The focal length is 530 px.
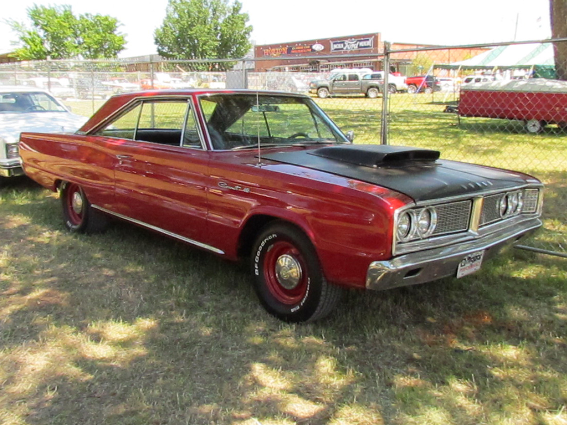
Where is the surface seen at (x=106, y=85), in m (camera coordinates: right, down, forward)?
(-5.10, -3.67, 15.27)

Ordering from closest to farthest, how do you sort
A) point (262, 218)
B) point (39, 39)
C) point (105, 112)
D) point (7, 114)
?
point (262, 218) < point (105, 112) < point (7, 114) < point (39, 39)

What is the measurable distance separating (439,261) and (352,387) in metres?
0.88

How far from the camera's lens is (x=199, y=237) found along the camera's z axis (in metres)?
4.07

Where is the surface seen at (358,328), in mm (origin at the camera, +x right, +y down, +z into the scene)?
(508, 782, 3572)

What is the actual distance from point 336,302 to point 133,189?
215 cm

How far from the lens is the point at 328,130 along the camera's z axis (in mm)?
4840

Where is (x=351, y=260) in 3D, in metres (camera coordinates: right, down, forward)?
(0.39, 0.28, 3.04)

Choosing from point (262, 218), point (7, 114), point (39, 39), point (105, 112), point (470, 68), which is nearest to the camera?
point (262, 218)

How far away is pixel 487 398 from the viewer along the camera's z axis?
278 cm

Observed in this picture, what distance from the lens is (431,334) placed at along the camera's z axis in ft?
11.5

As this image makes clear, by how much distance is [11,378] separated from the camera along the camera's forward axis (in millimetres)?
2980

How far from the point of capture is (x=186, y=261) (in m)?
4.82

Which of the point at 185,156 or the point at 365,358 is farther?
the point at 185,156

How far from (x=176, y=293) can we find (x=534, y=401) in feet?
8.45

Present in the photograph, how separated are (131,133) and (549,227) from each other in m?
4.37

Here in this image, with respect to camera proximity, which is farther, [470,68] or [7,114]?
[470,68]

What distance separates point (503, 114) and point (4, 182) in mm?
10876

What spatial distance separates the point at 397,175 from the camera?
3428 millimetres

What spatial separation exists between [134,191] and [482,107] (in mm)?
10861

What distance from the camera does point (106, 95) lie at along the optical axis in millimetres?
15664

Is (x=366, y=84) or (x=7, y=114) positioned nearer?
(x=7, y=114)

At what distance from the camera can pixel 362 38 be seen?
159 ft
